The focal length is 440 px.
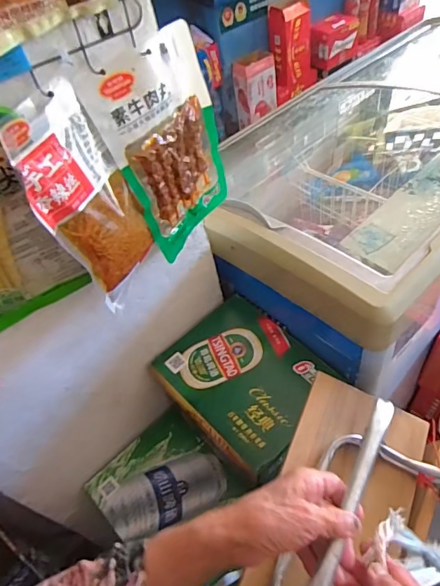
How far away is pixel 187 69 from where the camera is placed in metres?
0.540

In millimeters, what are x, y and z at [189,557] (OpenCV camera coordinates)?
(-21, 203, 348)

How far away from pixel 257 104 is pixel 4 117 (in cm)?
232.8

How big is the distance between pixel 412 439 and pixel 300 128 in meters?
0.840

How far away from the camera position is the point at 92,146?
49.2 cm

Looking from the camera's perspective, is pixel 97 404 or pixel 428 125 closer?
pixel 97 404

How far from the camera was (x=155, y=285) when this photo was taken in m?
0.726

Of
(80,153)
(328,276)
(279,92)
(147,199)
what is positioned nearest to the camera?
(80,153)

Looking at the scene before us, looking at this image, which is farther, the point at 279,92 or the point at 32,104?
the point at 279,92

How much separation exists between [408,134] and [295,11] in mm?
1535

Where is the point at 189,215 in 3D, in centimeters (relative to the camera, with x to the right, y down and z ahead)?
(-4.1, -11.5, 65.4)

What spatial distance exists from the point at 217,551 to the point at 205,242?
0.491m

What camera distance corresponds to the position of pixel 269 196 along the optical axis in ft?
3.973

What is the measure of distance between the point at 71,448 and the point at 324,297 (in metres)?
0.527

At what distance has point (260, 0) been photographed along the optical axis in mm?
2262

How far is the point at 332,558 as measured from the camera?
365 millimetres

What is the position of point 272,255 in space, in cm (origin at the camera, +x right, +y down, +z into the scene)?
(9.0, -6.3, 71.4)

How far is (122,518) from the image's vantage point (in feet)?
2.715

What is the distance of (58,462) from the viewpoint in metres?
0.830

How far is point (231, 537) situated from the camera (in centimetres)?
34.3

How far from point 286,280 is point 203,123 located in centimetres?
28.4

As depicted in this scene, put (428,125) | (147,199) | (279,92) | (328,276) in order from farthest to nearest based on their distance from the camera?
(279,92)
(428,125)
(328,276)
(147,199)
